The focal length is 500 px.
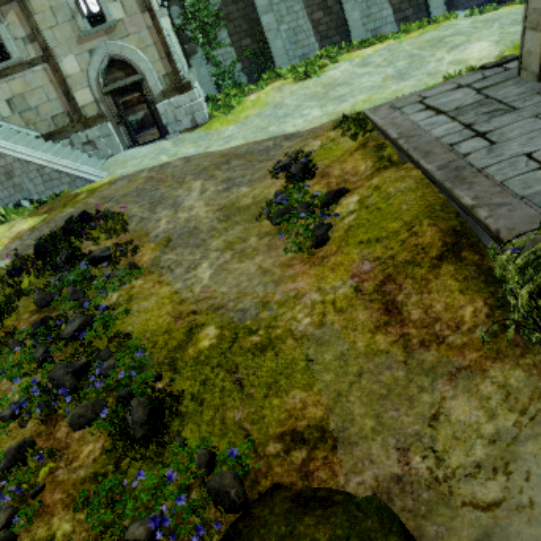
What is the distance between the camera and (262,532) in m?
4.98

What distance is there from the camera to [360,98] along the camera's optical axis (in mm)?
16065

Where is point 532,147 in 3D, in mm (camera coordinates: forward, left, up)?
(7075, -3723, 1778)

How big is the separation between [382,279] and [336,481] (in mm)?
3078

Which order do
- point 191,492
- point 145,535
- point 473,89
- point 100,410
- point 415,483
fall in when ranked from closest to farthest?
point 415,483, point 145,535, point 191,492, point 100,410, point 473,89

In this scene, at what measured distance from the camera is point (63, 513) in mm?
6092

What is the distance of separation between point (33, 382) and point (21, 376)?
1.86 feet

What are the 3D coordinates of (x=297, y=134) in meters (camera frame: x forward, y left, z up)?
(15.43, -0.83, 4.30)

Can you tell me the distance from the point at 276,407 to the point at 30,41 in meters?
18.0

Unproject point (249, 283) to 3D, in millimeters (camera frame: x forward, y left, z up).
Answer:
(8864, 362, -173)

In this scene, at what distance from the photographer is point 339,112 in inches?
613

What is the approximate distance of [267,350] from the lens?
7231 millimetres

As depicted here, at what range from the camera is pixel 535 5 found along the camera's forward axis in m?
8.64

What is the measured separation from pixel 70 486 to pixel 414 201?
626 centimetres

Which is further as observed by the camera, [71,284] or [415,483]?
[71,284]

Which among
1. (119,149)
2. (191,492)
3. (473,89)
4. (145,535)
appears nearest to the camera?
(145,535)

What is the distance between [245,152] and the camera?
15.4 m

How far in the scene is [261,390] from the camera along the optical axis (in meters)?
6.65

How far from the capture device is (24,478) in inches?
261

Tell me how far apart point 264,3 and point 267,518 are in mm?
21616

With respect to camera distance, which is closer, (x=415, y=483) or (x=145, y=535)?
(x=415, y=483)

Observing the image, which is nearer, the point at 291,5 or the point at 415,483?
the point at 415,483

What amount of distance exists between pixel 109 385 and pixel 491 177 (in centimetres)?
620
